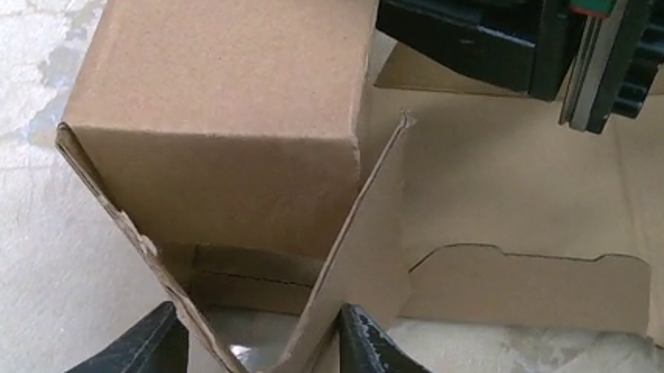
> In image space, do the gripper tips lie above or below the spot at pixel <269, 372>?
above
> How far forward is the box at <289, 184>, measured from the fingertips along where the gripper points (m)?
0.005
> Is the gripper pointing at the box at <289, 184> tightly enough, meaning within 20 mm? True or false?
false
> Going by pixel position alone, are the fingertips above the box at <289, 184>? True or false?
false
